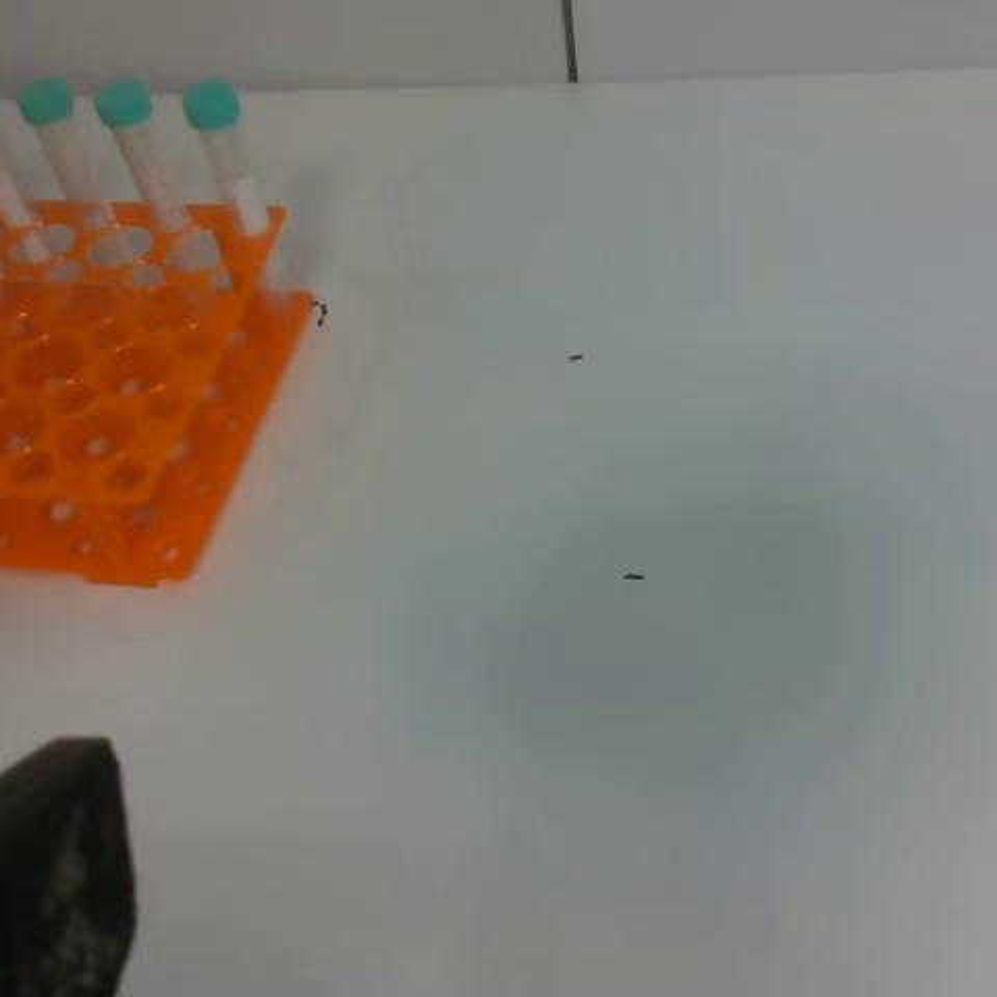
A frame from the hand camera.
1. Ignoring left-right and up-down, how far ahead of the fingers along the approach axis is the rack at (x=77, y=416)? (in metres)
0.361 m
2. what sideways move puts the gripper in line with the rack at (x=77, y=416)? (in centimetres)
left: 18.8 cm
